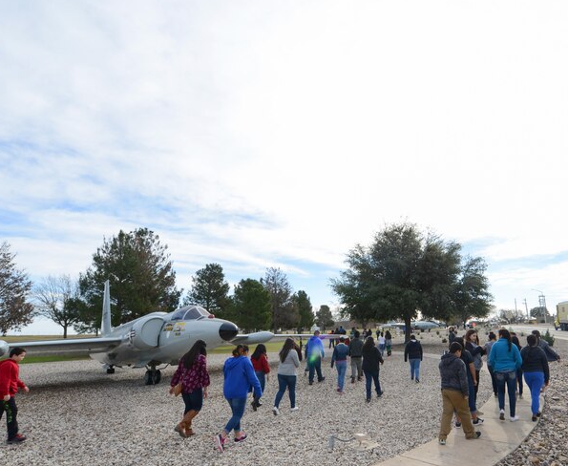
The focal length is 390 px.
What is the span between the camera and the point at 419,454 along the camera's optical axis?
6053 mm

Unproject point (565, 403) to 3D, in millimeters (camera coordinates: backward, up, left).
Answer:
(-9369, -4000, -6567)

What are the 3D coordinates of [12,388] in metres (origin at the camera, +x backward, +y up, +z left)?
(-7.30, -2.99, 5.19)

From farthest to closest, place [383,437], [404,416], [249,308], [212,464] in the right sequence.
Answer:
[249,308] > [404,416] > [383,437] > [212,464]

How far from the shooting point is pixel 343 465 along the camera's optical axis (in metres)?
5.62

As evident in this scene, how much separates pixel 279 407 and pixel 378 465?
487cm

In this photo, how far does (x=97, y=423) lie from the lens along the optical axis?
887cm

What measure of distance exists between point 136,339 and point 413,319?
24582 millimetres

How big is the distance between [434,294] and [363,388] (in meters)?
20.3

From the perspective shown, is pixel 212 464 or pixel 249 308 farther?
pixel 249 308

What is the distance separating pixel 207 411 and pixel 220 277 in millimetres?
39013

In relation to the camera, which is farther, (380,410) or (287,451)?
(380,410)

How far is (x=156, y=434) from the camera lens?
7.64 meters

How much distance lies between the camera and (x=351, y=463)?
5685 mm

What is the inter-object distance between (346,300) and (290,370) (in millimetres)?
24561

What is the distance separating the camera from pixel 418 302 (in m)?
30.9

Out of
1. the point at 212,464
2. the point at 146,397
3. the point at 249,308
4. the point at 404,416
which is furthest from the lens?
the point at 249,308

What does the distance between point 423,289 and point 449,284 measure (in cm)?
202

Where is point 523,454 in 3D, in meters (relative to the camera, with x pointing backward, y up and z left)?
(-5.98, -3.32, -3.58)

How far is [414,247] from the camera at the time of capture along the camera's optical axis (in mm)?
33079

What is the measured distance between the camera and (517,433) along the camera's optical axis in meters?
7.07

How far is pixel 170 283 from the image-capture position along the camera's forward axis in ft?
120

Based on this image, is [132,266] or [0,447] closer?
[0,447]
